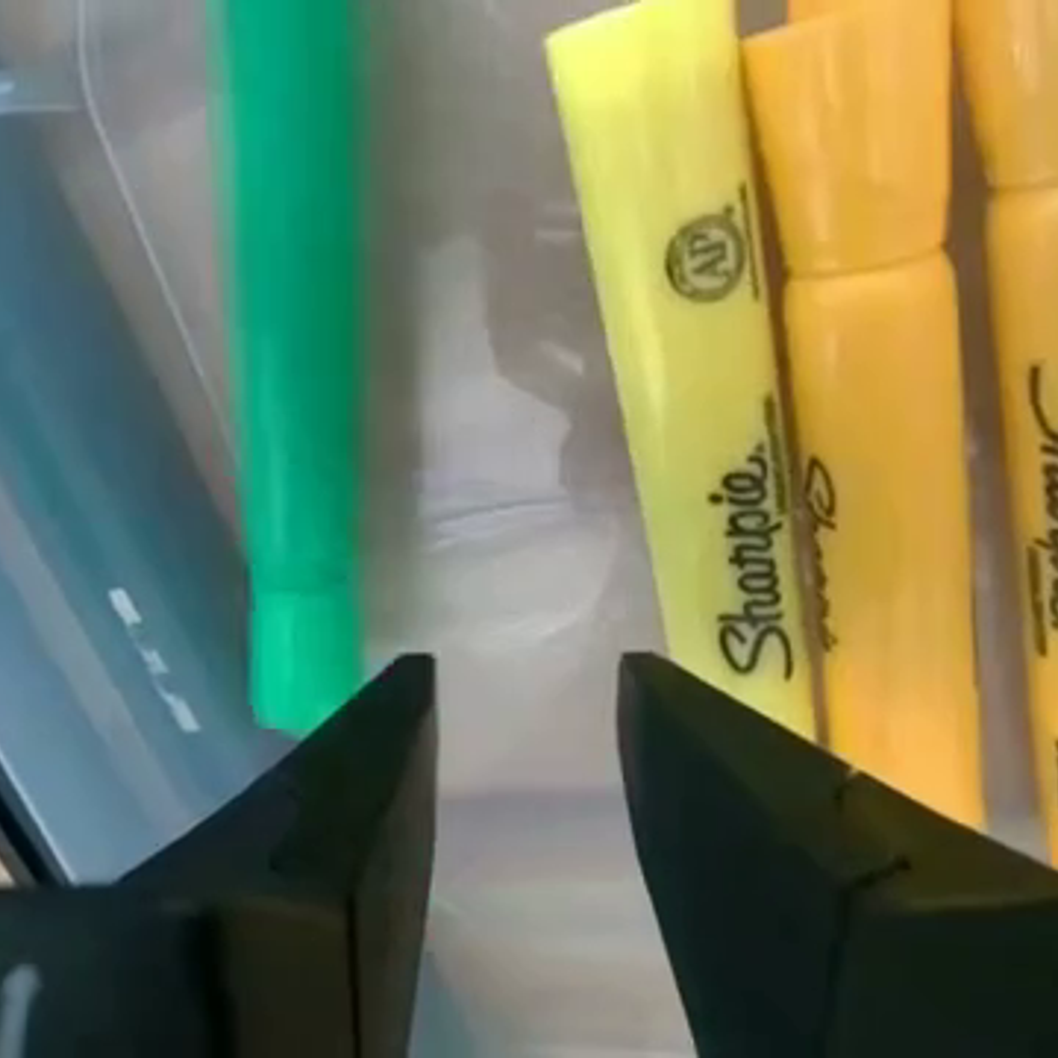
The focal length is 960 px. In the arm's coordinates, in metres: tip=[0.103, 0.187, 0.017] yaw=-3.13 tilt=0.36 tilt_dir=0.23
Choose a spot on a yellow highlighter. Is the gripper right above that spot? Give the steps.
Yellow highlighter: pixel (648, 60)
Spot straight below the gripper: (601, 572)
Gap right in the image ≈ 0.006 m
Gap up in the image ≈ 0.067 m
Image right, in the arm's axes = (cos(yaw), sin(yaw)) = (cos(-3.13), sin(-3.13)) = (-1.000, -0.012)
Image up, in the arm's axes = (-sin(yaw), cos(yaw)) = (0.012, -1.000)
Move = gap right * image right + gap up * image up = 0.006 * (-1.000, -0.012) + 0.067 * (0.012, -1.000) = (-0.005, -0.067) m
Target = tip + move = (0.103, 0.187) + (-0.005, -0.067) = (0.098, 0.120) m
Distance to move = sqrt((-0.005)^2 + (-0.067)^2) = 0.067 m
Lined up (within 0.02 m)? 0.067 >= 0.02, so no
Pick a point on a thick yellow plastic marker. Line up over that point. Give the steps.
Thick yellow plastic marker: pixel (847, 72)
Spot straight below the gripper: (601, 572)
Gap right in the image ≈ 0.024 m
Gap up in the image ≈ 0.066 m
Image right, in the arm's axes = (cos(yaw), sin(yaw)) = (cos(-3.13), sin(-3.13)) = (-1.000, -0.012)
Image up, in the arm's axes = (-sin(yaw), cos(yaw)) = (0.012, -1.000)
Move = gap right * image right + gap up * image up = 0.024 * (-1.000, -0.012) + 0.066 * (0.012, -1.000) = (-0.023, -0.066) m
Target = tip + move = (0.103, 0.187) + (-0.023, -0.066) = (0.080, 0.121) m
Distance to move = sqrt((-0.023)^2 + (-0.066)^2) = 0.070 m
Lined up before the move (within 0.02 m)? 0.070 >= 0.02, so no
